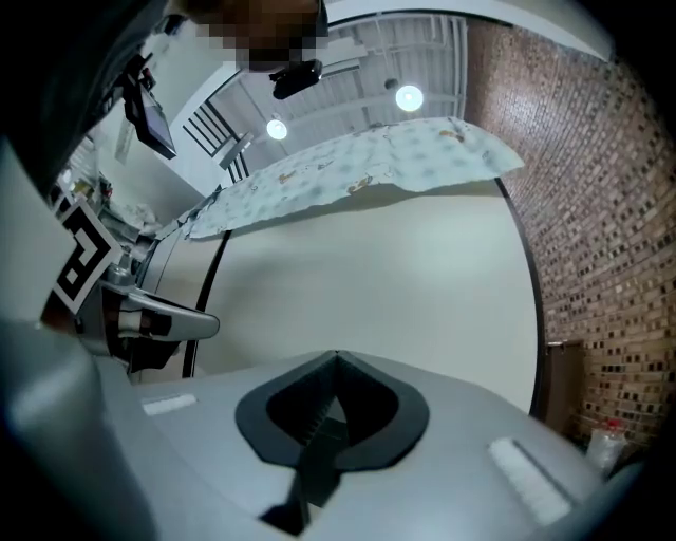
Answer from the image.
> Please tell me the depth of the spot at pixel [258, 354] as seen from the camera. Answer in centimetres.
29.9 centimetres.
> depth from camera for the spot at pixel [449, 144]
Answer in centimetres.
28.7 centimetres.
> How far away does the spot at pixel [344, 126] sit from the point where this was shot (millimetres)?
2691 millimetres.
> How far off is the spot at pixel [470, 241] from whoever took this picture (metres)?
0.221 metres.
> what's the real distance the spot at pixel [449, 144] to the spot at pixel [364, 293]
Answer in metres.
0.424 metres.
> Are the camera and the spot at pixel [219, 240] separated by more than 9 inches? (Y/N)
Y.
